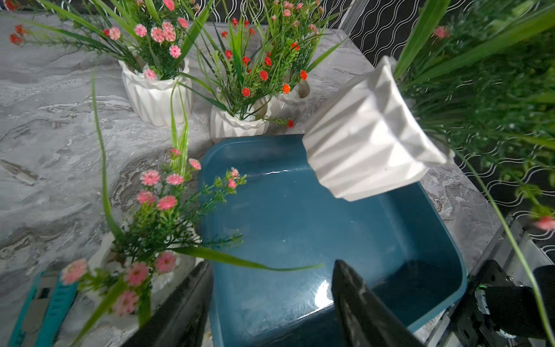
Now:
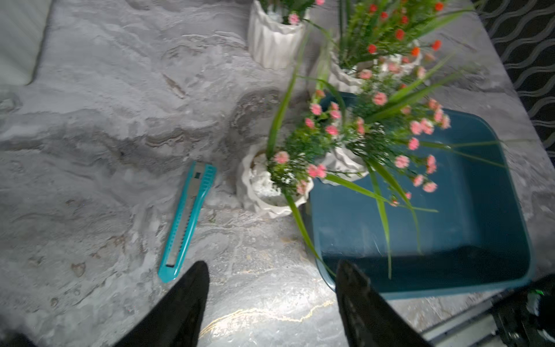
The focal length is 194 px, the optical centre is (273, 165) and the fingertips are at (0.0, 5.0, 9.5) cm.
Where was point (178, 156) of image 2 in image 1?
[18, 269]
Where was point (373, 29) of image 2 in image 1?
[242, 73]
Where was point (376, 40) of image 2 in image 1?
[250, 83]
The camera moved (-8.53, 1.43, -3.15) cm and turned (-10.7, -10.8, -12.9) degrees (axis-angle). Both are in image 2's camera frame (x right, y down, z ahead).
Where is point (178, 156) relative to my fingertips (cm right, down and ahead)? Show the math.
Same point in image 1: (18, 269)
Lens distortion: small
Corrected for the turn = (18, 269) rotated by (10.7, 10.8, 12.9) degrees = (98, 171)
Shift in x = 98 - 178 = -80 px
Pixels from centre = 98 - 273 = -175 px
Depth = (focal length × move right - pixels from centre × move ahead) / shift = (194 × (-8.53) - (-175) × (-3.15)) / (-80) = (-1654.82 - 551.25) / (-80) = -2206.07 / (-80) = 27.6 cm
Right of the camera = (x - centre x) × depth / focal length = (178 - 273) × 27.6 / 194 = -13.5 cm
Down from the camera = (y - centre y) × depth / focal length = (156 - 165) × 27.6 / 194 = -1.3 cm
From the fingertips = (right, down, depth) - fingertips = (-13.5, -1.3, 27.6) - (0.0, 5.0, 9.5) = (-13.5, -6.3, 18.1) cm
Would the fingertips close on that exact spot? no
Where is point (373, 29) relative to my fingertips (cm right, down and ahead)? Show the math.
Same point in image 1: (242, 73)
Lens distortion: small
Corrected for the turn = (242, 73) rotated by (10.7, 10.8, 12.9) degrees = (305, 23)
Shift in x = 305 - 373 = -68 px
Pixels from centre = 305 - 273 = 32 px
Depth = (focal length × move right - pixels from centre × move ahead) / shift = (194 × (-8.53) - 32 × (-3.15)) / (-68) = (-1654.82 - (-100.8)) / (-68) = -1554.02 / (-68) = 22.9 cm
Right of the camera ≈ 11.8 cm
Down from the camera ≈ -15.1 cm
From the fingertips = (right, down, depth) - fingertips = (11.8, -15.1, 22.9) - (0.0, 5.0, 9.5) = (11.8, -20.1, 13.4) cm
Would the fingertips close on that exact spot? no
